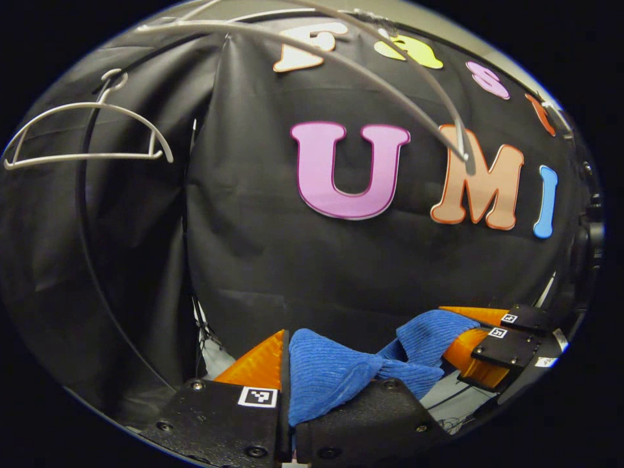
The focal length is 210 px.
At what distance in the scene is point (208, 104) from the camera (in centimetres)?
51.8

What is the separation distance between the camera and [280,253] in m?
0.592

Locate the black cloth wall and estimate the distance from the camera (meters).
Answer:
(333, 273), 0.570 meters

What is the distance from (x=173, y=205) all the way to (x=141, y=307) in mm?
373

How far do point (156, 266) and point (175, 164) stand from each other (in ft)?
1.186

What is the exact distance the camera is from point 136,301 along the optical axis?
39.4 cm

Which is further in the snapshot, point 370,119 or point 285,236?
point 285,236

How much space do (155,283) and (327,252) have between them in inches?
20.80

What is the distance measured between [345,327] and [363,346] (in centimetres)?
12.6

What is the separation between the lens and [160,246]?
505 mm

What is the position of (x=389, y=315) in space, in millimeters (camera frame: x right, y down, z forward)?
(245, 283, 567)

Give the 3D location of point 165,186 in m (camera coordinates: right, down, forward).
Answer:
(-0.431, -0.165, 0.491)

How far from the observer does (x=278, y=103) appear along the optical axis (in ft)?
1.623

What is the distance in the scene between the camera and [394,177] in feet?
1.598

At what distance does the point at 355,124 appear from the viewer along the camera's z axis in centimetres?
46.8

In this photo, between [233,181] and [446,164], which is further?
[233,181]

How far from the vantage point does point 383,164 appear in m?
0.489

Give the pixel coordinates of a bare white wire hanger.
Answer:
[86,133]
